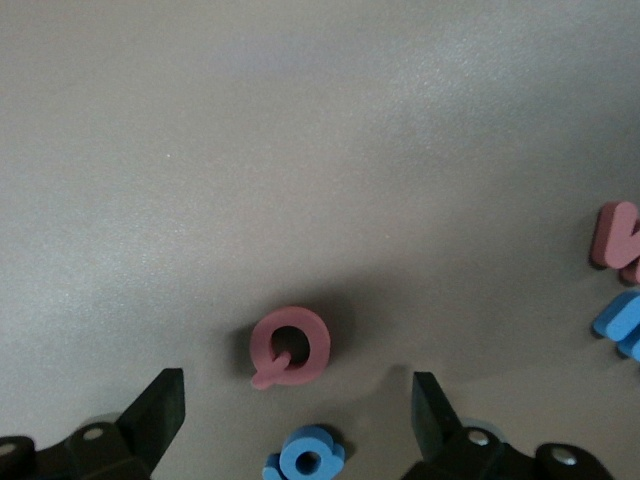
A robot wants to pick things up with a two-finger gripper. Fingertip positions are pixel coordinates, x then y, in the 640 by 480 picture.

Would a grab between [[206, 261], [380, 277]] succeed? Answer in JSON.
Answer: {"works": false, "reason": "misses"}

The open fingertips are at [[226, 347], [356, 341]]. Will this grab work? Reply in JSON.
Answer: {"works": true}

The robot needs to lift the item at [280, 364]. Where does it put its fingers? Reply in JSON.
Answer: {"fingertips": [[228, 324], [353, 366]]}

